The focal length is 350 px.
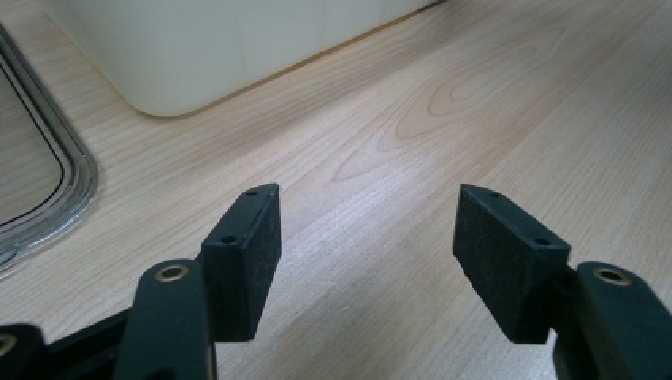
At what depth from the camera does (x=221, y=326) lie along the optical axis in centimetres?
7.2

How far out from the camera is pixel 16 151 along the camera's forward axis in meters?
0.16

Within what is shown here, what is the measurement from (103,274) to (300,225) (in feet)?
0.25

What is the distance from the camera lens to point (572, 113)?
206mm

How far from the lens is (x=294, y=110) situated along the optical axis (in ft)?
0.63

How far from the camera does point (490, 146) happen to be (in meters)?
0.18

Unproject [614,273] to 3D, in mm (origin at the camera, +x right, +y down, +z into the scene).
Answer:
(52, 15, 64)

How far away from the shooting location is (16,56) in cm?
20.1

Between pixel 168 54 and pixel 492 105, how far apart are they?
0.579ft

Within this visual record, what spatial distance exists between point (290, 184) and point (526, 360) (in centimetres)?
11.3

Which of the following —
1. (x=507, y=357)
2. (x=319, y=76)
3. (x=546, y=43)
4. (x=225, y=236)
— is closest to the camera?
(x=225, y=236)

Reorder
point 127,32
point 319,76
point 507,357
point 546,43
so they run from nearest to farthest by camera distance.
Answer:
point 507,357 < point 127,32 < point 319,76 < point 546,43

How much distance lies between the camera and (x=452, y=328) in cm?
12.2

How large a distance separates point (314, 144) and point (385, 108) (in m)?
0.05

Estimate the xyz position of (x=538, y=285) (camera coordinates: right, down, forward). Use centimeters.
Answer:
(4.0, 1.9, 6.8)

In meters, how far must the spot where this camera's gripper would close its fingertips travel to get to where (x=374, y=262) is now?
0.03

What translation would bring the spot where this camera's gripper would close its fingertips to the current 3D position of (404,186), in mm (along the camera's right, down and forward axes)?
(23, -9, 49)

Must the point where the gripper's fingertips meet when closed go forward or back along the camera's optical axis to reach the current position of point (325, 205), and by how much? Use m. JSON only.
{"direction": "forward", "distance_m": 0.039}

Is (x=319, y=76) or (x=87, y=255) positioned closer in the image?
(x=87, y=255)

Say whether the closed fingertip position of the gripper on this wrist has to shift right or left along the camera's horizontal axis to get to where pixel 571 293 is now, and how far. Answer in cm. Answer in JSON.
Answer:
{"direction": "right", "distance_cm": 3.5}

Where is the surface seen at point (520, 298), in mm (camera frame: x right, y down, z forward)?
(38, 22, 70)

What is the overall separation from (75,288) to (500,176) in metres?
0.19

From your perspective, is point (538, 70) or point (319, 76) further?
point (538, 70)

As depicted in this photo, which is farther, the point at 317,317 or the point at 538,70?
the point at 538,70

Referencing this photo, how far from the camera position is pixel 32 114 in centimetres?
16.7

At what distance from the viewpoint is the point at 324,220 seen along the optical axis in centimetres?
14.7
